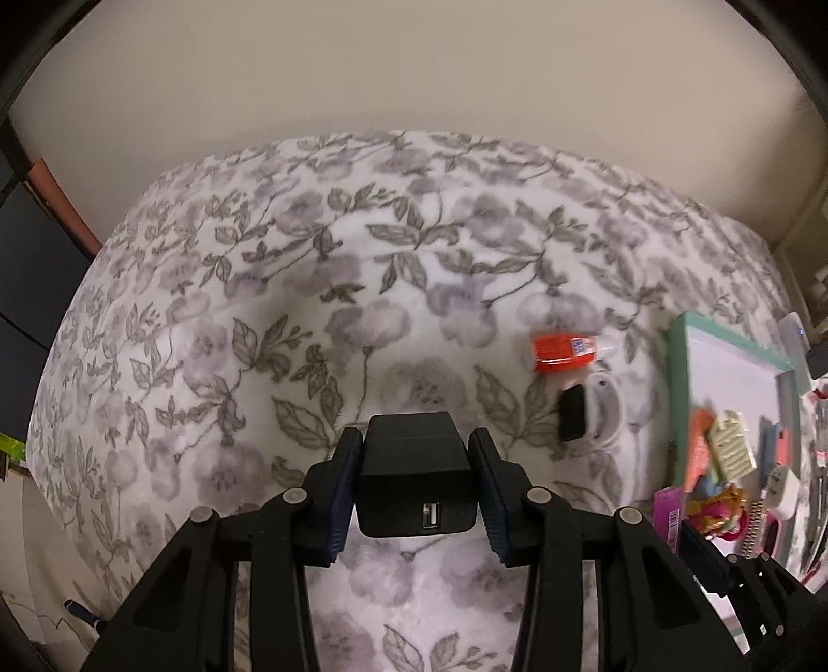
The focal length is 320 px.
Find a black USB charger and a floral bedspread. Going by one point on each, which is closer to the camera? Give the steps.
Black USB charger: pixel (416, 469), depth ≈ 9.6 cm
Floral bedspread: pixel (309, 320), depth ≈ 25.4 cm
Compare the depths: 9.6 < 25.4
Closer to the camera: black USB charger
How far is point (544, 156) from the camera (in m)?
0.332
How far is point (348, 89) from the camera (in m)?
0.337
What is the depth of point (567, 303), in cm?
24.3
